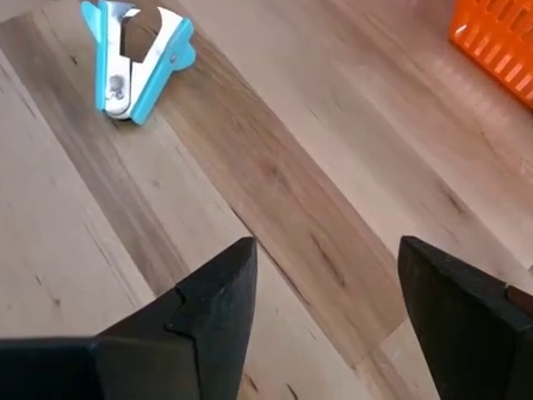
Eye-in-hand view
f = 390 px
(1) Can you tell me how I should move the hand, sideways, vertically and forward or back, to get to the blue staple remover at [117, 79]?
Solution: Approximately 9.1 centimetres to the left, 4.0 centimetres up and 8.1 centimetres forward.
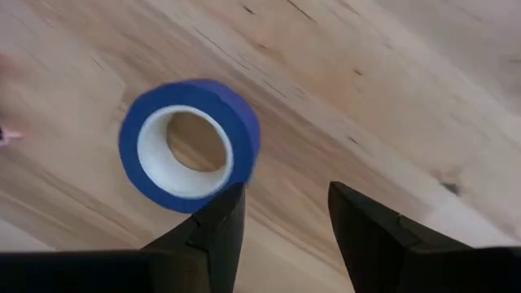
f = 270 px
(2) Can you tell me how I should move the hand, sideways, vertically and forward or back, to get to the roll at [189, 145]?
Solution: Approximately 5.0 centimetres to the left, 0.8 centimetres up and 3.5 centimetres forward.
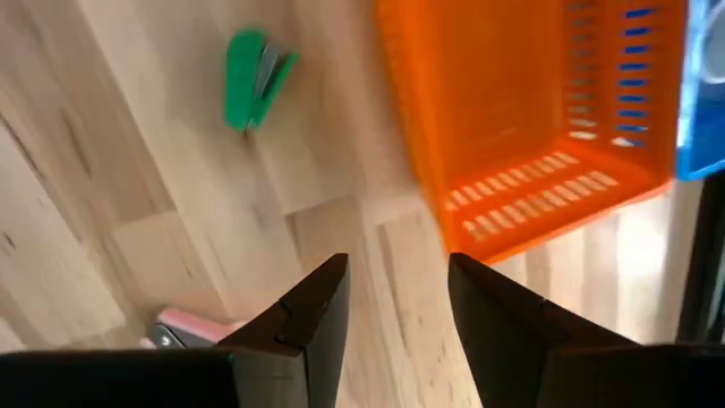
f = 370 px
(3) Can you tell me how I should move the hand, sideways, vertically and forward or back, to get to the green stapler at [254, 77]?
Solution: Approximately 5.5 centimetres to the left, 5.2 centimetres up and 5.3 centimetres forward.
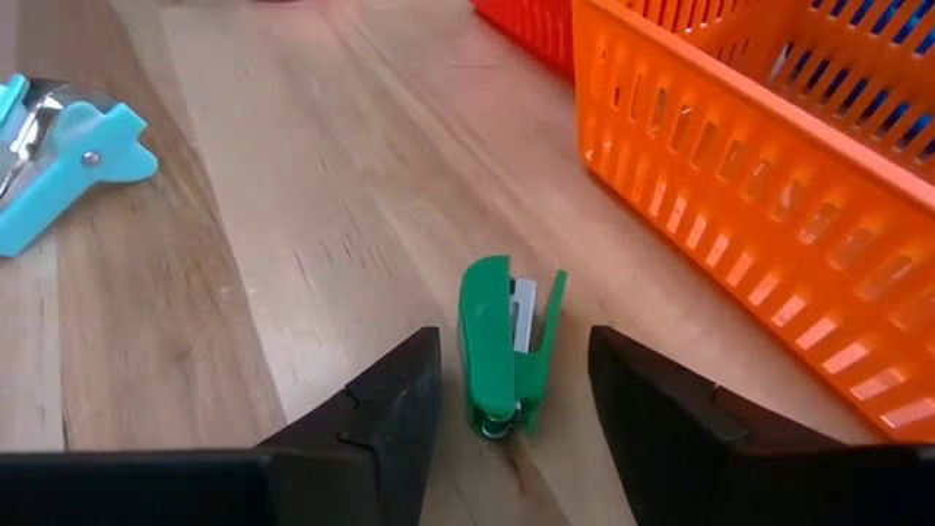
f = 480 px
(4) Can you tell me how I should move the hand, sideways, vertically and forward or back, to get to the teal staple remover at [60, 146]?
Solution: Approximately 12.7 centimetres to the left, 4.0 centimetres up and 3.9 centimetres forward.
